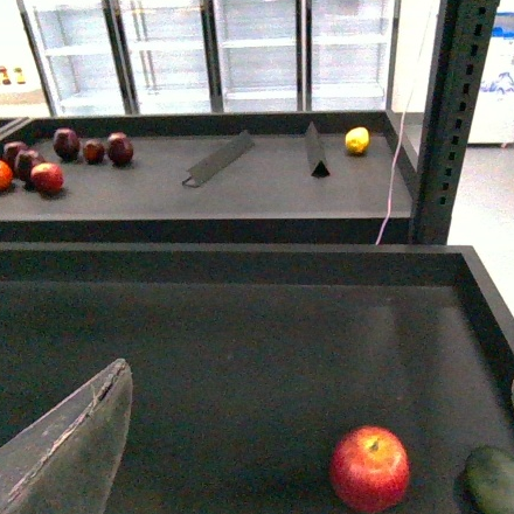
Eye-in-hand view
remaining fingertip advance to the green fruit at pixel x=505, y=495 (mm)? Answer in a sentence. The approach depth from the fingertips to the green fruit at pixel x=505, y=495 is about 207 millimetres.
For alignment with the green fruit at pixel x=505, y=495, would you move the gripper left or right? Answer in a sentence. To bring the tool in line with the green fruit at pixel x=505, y=495, nudge it right.
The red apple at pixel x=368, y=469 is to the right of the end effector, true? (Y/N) Y.
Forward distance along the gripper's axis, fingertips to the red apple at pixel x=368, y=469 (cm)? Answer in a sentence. The gripper's remaining advance to be level with the red apple at pixel x=368, y=469 is 22.7 centimetres.
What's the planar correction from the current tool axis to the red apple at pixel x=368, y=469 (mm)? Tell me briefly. It's 75 millimetres to the right and 327 millimetres down.
